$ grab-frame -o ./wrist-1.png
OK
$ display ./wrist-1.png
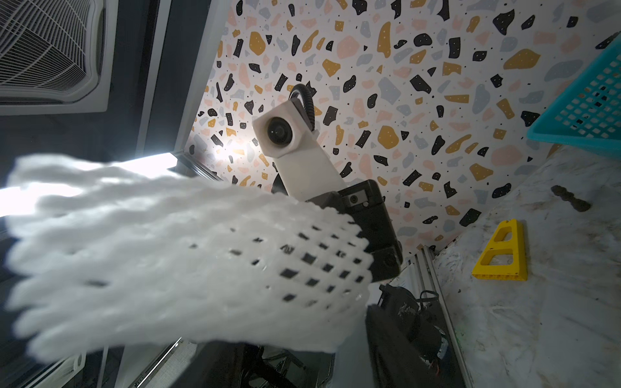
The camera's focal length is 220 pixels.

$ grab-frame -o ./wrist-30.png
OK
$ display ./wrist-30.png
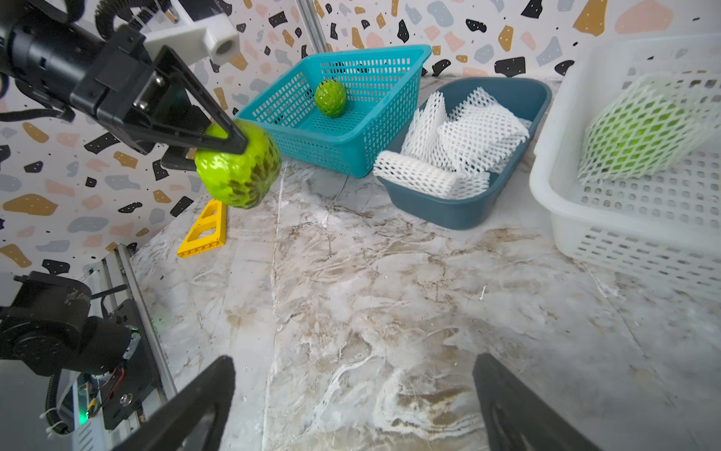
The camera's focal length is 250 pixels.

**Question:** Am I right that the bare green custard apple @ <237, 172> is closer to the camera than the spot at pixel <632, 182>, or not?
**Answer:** yes

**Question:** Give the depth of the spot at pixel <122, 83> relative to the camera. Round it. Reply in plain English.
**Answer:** 7 inches, roughly.

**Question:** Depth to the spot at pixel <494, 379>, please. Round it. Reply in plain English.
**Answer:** 3 inches, roughly.

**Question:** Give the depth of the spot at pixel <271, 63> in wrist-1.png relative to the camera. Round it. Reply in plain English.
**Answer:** Maybe 27 inches.

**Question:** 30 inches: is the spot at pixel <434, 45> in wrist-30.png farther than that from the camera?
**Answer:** no

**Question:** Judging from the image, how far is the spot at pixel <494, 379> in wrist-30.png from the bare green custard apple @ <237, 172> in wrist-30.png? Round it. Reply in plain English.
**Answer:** 8 inches or so.

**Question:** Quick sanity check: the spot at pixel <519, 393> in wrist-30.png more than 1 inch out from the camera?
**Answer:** yes

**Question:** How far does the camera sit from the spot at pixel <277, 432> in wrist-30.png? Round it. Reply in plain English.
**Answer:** I'd say 10 inches.

